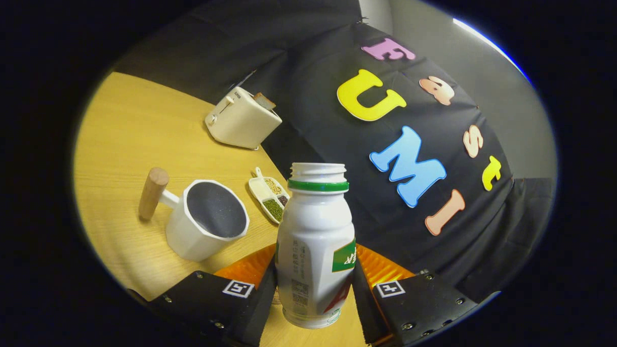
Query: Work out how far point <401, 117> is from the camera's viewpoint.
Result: Approx. 616 millimetres.
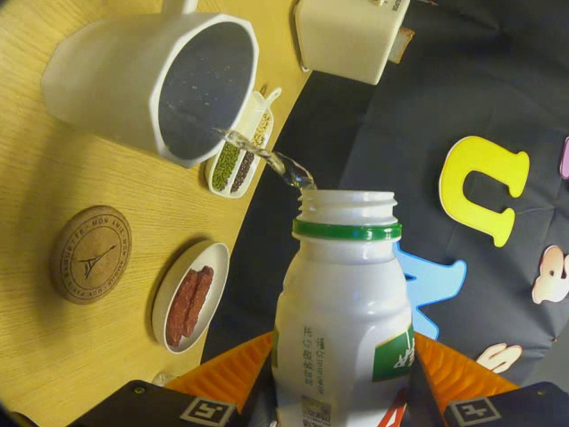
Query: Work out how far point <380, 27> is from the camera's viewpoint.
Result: Approx. 325 millimetres.
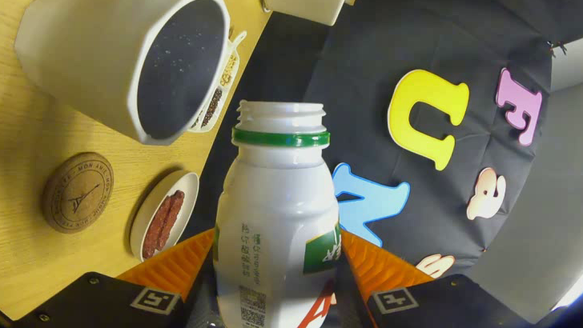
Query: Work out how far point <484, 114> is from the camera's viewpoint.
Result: Approx. 679 millimetres.
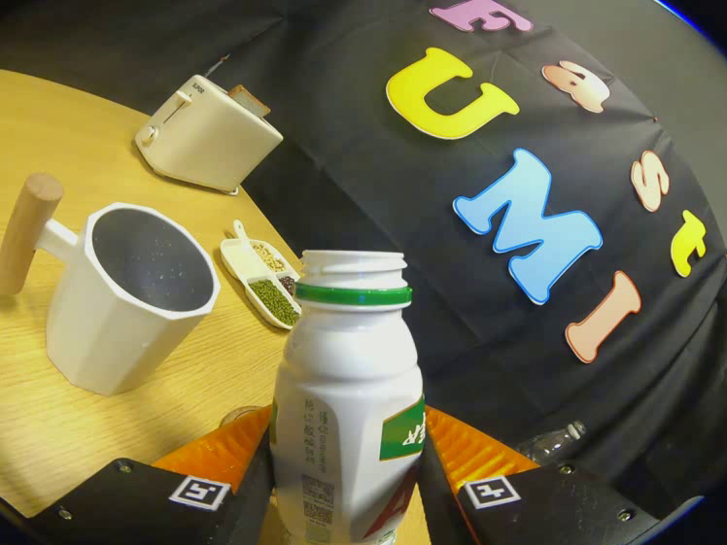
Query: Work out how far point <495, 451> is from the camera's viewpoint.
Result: Approx. 90 millimetres.
